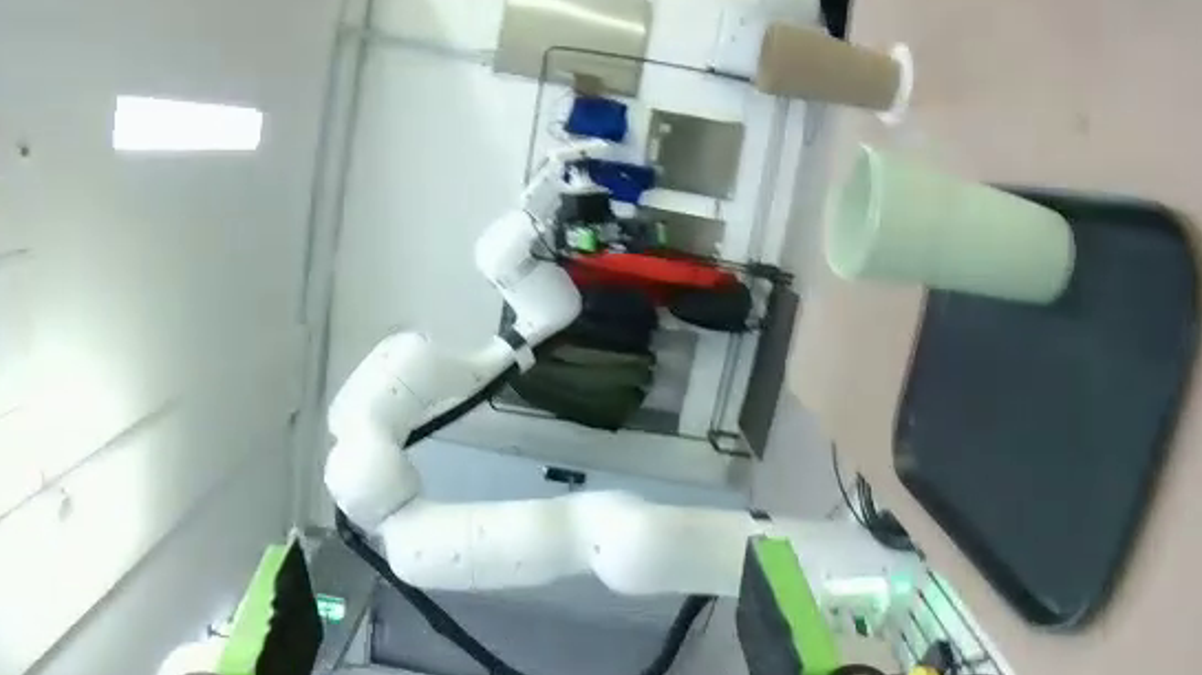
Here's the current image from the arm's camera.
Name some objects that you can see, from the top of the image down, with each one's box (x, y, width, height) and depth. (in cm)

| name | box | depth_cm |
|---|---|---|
| metal clothes rack | [490, 46, 302, 411] | 414.5 |
| blue cloth | [565, 97, 64, 46] | 417.4 |
| light green cup | [825, 146, 249, 158] | 43.1 |
| blue cloth | [582, 159, 75, 44] | 425.5 |
| black tray | [893, 190, 307, 436] | 45.2 |
| red garment | [565, 251, 176, 56] | 413.5 |

